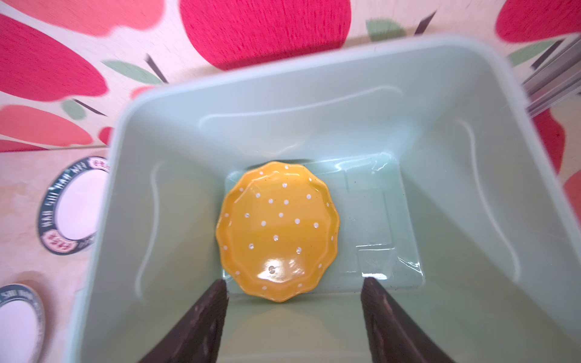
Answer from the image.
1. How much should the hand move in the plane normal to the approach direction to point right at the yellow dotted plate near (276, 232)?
It's 2.4 cm to the left and 13.5 cm down.
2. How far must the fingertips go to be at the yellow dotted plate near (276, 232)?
Something like 23.2 cm.
